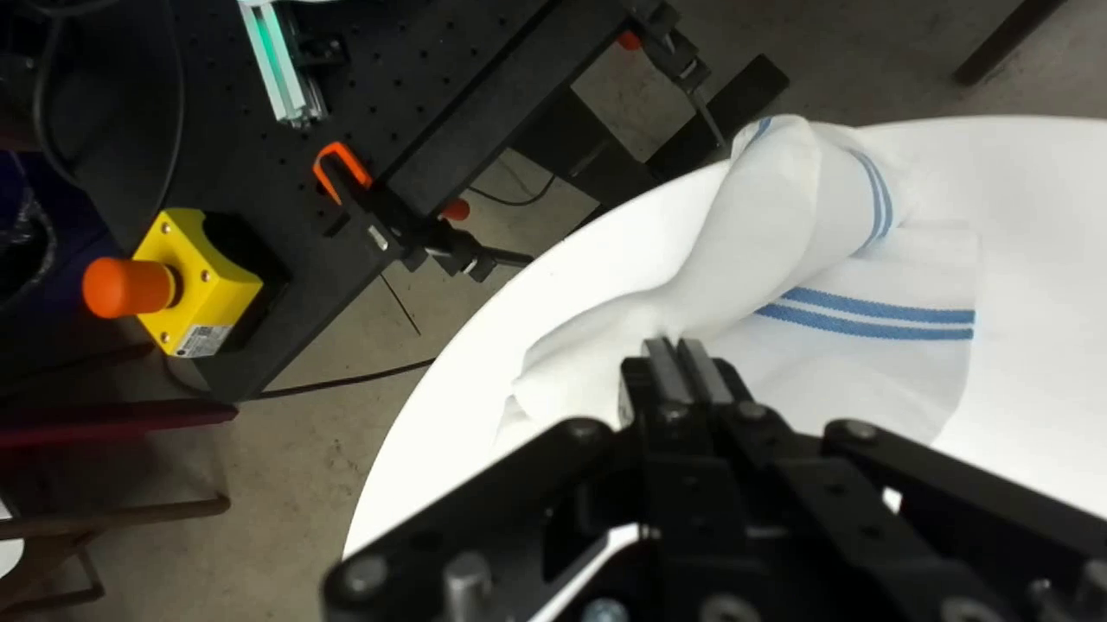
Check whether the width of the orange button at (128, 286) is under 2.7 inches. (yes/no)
Yes
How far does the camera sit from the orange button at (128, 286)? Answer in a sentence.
The orange button at (128, 286) is at a depth of 16.0 inches.
